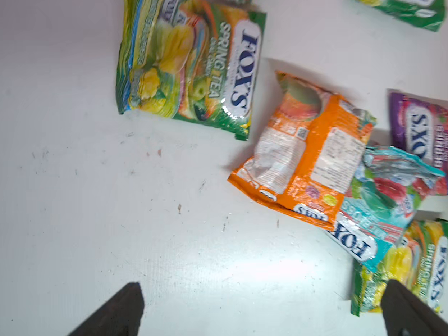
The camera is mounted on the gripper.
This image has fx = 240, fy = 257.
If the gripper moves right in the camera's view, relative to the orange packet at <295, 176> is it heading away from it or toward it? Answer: Toward it
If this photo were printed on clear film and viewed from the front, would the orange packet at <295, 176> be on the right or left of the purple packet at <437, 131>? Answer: Left
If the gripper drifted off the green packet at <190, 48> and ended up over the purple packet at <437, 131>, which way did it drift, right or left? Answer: Right
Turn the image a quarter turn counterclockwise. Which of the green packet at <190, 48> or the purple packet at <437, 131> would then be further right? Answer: The purple packet
